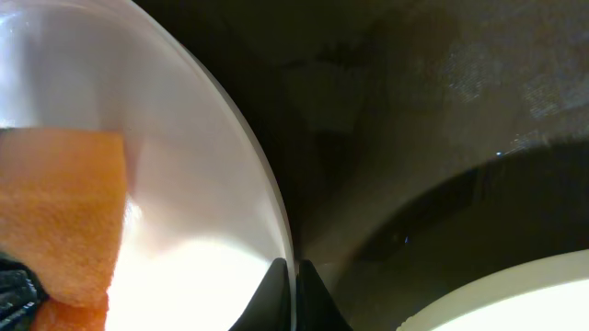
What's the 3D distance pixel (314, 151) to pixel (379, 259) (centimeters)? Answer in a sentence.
Between pixel (314, 151) and pixel (379, 259), the distance is 4.2 cm.

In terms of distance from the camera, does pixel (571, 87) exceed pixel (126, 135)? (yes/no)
No

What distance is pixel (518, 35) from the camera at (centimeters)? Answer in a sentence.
Pixel (518, 35) has a depth from the camera of 6.9 cm.

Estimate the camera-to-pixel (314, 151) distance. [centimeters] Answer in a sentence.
The range from the camera to pixel (314, 151) is 9.2 cm.

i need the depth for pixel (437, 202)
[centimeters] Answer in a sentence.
Pixel (437, 202) sits 8.7 cm from the camera.

